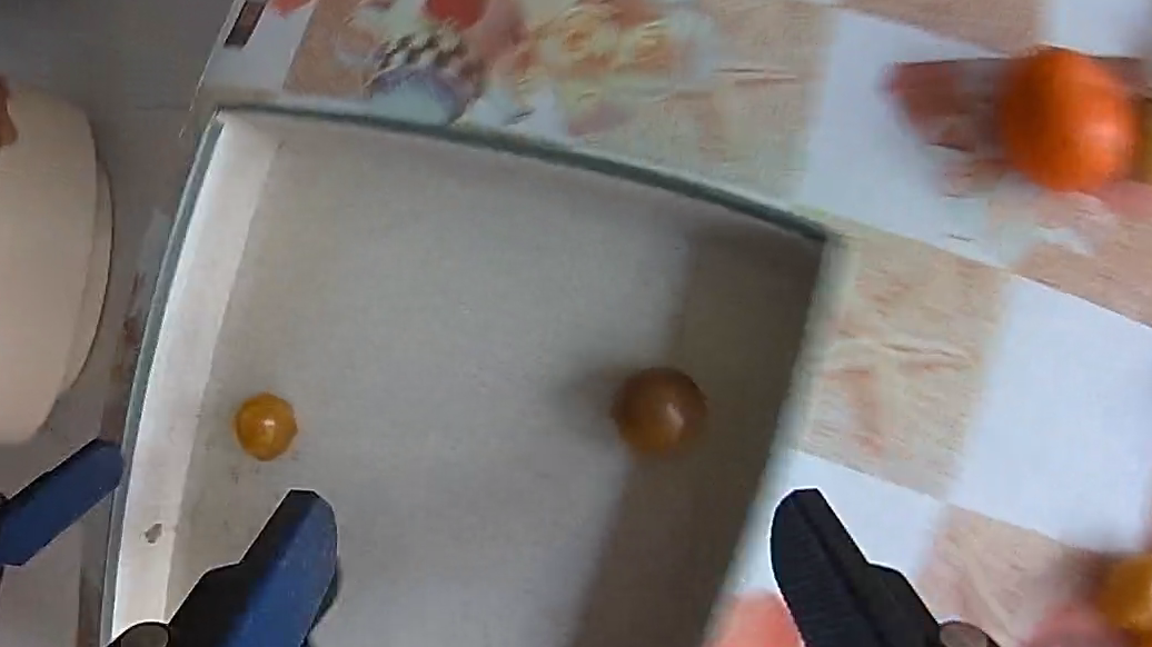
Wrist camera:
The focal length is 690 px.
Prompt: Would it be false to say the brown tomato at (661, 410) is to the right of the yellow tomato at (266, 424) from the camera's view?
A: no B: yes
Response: A: no

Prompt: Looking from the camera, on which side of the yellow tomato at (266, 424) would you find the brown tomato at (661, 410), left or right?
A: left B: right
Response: B: right

